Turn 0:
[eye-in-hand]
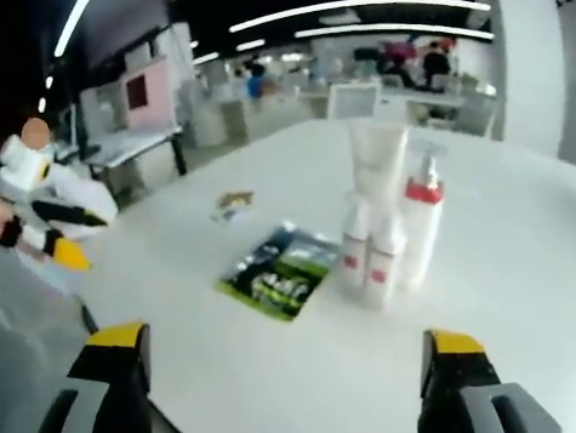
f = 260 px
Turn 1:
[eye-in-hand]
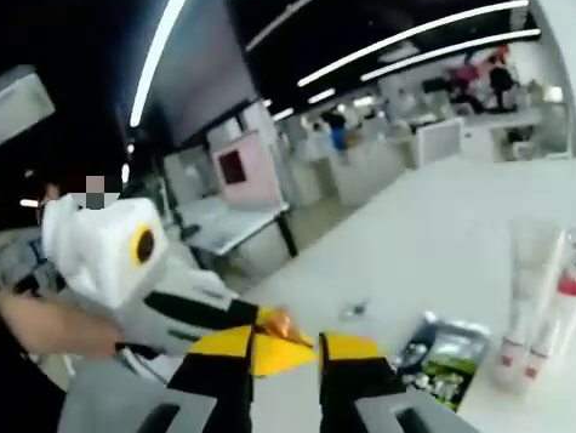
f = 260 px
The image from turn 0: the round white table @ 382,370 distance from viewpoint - 19.4 centimeters.
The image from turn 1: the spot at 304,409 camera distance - 26.1 centimeters.
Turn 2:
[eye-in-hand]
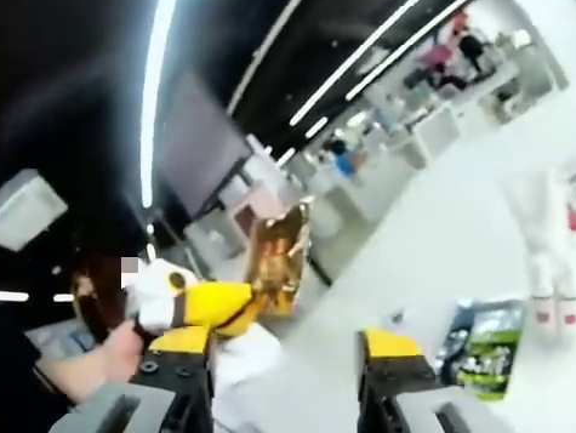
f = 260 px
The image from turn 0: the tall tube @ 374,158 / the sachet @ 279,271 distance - 18.2 centimeters.
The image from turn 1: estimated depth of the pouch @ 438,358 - 25.0 centimeters.
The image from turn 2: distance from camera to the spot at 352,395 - 30.1 centimeters.
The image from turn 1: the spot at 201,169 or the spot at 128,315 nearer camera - The spot at 128,315.
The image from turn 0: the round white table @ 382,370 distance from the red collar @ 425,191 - 16.8 centimeters.
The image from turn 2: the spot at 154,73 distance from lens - 172.4 centimeters.
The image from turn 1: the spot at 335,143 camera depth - 302.2 centimeters.
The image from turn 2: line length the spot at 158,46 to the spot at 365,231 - 292.0 centimeters.
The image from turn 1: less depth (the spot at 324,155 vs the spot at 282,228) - The spot at 282,228.
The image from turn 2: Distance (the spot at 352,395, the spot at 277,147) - 506.9 centimeters.
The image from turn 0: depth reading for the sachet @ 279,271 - 32.5 centimeters.
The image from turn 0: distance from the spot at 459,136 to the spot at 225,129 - 305.4 centimeters.
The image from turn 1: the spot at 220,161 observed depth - 90.5 centimeters.
